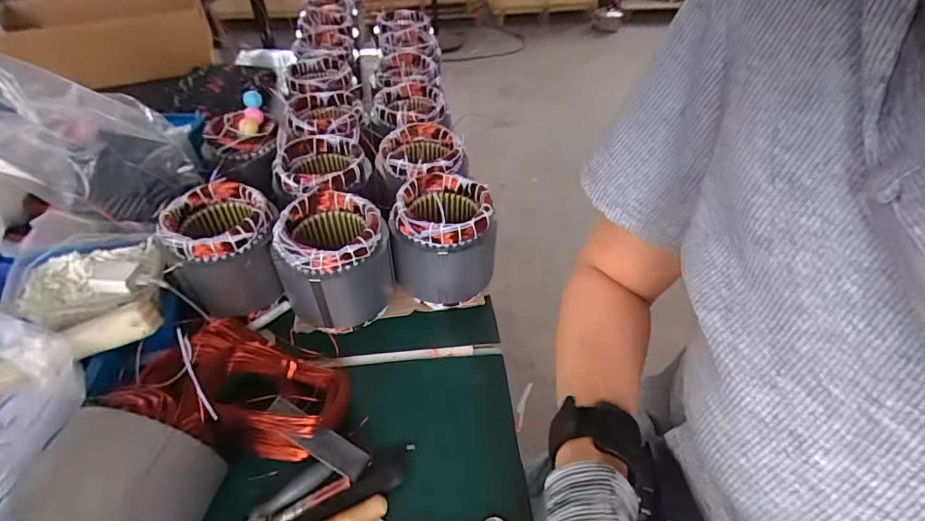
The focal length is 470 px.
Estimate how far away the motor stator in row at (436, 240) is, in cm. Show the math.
Edge pixels: (438, 172), (438, 308)
Actual span ≈ 21.2 cm
Span in pixels = 308 - 172 = 136 px
Distance = focal length * actual span / span in pixels = 470 * 21.2 / 136 = 73.3 cm
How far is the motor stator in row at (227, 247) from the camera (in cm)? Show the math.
Edge pixels: (219, 178), (219, 317)
Actual span ≈ 20.3 cm
Span in pixels = 317 - 178 = 139 px
Distance = focal length * actual span / span in pixels = 470 * 20.3 / 139 = 68.6 cm
